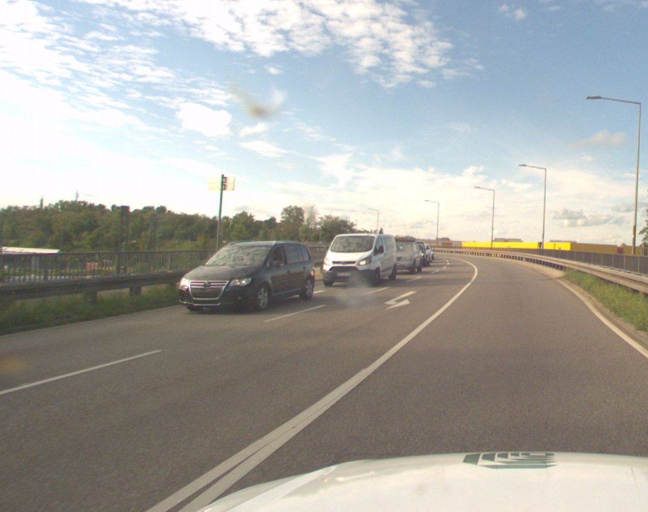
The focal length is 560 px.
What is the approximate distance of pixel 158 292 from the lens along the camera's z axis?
1568 centimetres

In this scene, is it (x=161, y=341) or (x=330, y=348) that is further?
(x=161, y=341)

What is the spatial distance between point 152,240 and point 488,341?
4731cm

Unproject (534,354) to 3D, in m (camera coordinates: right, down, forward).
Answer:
(2.83, 1.34, 7.14)

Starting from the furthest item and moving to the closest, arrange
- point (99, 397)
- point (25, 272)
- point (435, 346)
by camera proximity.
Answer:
point (25, 272) → point (435, 346) → point (99, 397)

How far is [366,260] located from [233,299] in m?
7.71

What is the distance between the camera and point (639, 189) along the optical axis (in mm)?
23680

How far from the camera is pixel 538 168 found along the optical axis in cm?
4829

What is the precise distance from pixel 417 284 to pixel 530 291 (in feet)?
18.0

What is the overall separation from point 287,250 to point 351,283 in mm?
5314

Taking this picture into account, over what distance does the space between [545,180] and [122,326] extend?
144 ft

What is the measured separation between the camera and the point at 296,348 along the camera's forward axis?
8.84 metres

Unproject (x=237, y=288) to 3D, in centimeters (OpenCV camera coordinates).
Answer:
(-169, 71, 1349)

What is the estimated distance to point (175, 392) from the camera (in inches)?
267

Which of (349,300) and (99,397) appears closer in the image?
(99,397)

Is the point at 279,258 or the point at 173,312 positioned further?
the point at 279,258

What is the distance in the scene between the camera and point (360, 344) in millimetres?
8957

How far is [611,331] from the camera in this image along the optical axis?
8.62 m

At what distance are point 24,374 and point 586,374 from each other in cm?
661

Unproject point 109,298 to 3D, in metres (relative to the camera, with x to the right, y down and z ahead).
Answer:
(-4.60, 0.96, 15.13)

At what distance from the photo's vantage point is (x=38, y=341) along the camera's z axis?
10802 millimetres

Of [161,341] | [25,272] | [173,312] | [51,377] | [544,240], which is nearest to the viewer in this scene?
[51,377]

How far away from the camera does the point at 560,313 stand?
11.2 meters
